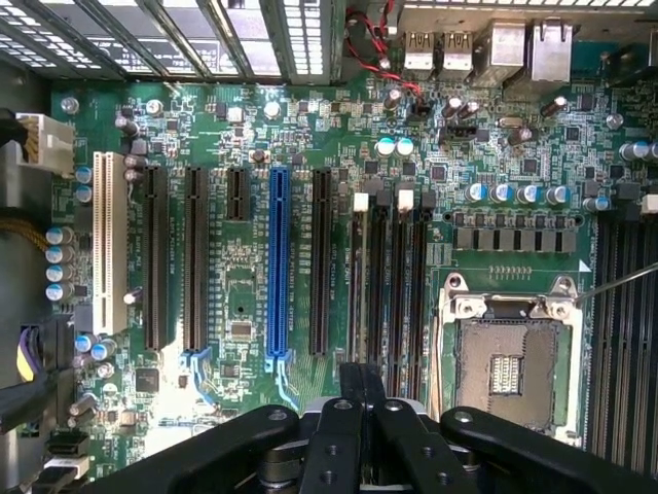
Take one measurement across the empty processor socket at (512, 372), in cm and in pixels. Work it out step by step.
Physical size ≈ 4.9 cm
Opposite edges: (457, 368), (552, 375)
Apparent size = √((552 − 457)² + (375 − 368)²) = 95 px
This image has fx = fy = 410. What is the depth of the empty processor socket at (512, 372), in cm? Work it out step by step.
Distance = focal length × physical size ÷ apparent size = 410 × 4.9 ÷ 95 = 21.1 cm
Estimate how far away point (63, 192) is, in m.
0.20
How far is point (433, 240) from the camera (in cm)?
20.3
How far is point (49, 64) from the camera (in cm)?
18.1
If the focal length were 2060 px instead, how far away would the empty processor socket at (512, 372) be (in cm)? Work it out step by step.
Distance = focal length × physical size ÷ apparent size = 2060 × 4.9 ÷ 95 = 106.3 cm
